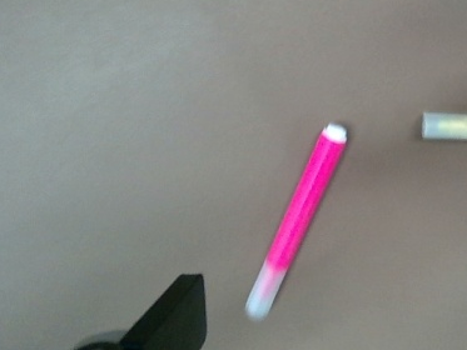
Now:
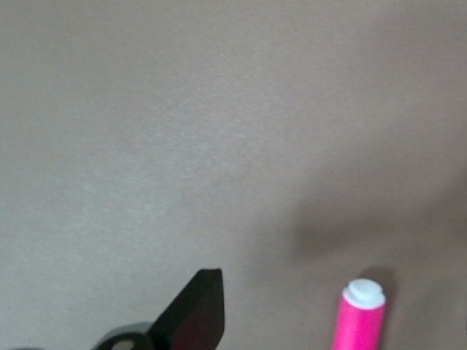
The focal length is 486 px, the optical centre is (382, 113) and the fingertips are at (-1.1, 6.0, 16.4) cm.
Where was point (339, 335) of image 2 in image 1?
[314, 155]
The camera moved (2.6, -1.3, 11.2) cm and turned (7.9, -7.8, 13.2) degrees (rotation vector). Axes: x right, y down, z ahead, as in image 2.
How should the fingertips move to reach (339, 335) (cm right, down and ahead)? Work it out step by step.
In image 1: (314, 155)
Lens distortion: small
Without the rotation = (314, 155) rotated by (-7.9, 7.8, -13.2) degrees = (399, 230)
Parallax in y = 230 − 335 = -105 px
Pixels from centre = 230 − 113 = 117 px
Depth = (focal length × move down − pixels from centre × move ahead) / parallax = (486 × (-1.3) − 117 × 11.2) / (-105) = (-631.8 − 1310.4) / (-105) = -1942.2 / (-105) = 18.5 cm
Right of the camera = (x − centre x) × depth / focal length = (339 − 382) × 18.5 / 486 = -1.6 cm
Down from the camera = (y − centre y) × depth / focal length = (335 − 113) × 18.5 / 486 = 8.5 cm
Offset = (right, down, depth) − fingertips = (-1.6, 8.5, 18.5) − (-1.1, 6.0, 16.4) = (-0.5, 2.5, 2.1) cm
If I closed now, would that point be between the fingertips? no
